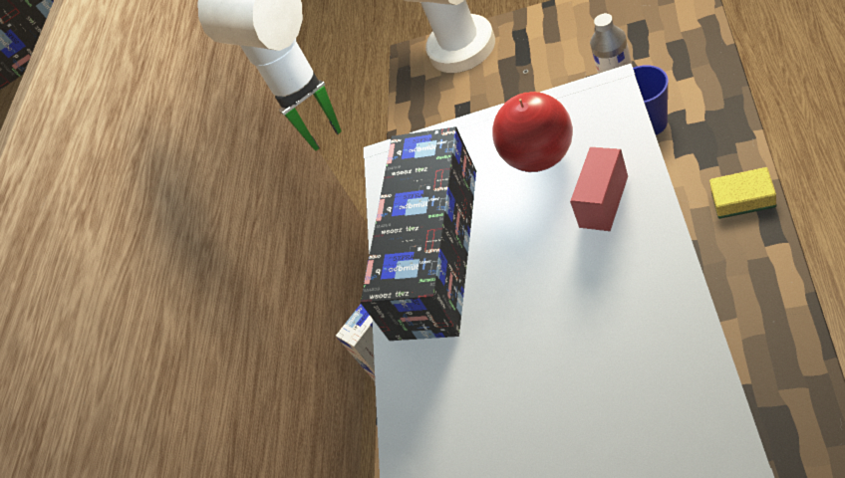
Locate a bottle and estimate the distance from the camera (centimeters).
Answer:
[609,45], 146.5 centimeters

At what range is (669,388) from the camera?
0.705 meters

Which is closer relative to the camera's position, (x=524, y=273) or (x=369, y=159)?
(x=524, y=273)

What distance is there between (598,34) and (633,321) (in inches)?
32.95

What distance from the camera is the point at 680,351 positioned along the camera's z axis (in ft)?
2.364

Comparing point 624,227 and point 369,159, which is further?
point 369,159

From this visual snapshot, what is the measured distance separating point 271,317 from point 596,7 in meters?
0.885

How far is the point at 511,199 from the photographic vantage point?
0.877 m

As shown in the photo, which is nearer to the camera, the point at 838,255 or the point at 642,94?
the point at 642,94

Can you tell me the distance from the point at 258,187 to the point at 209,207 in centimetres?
21.8

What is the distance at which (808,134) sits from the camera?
2084 millimetres

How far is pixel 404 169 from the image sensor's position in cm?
85.1

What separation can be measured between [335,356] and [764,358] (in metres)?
1.045

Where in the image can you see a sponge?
(743,193)

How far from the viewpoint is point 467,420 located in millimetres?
751

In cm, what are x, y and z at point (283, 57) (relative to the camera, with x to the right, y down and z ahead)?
(-21.3, -27.9, 132.5)

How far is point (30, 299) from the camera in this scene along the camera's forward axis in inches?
42.91

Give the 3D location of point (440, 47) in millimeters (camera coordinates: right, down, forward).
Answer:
(37, -385, 1734)

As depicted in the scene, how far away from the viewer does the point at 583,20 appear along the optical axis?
5.540ft
